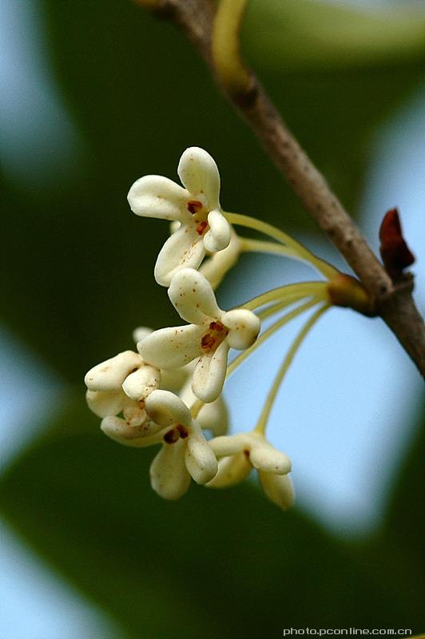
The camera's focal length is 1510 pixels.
The range from the camera to the flower cluster is 84 millimeters.
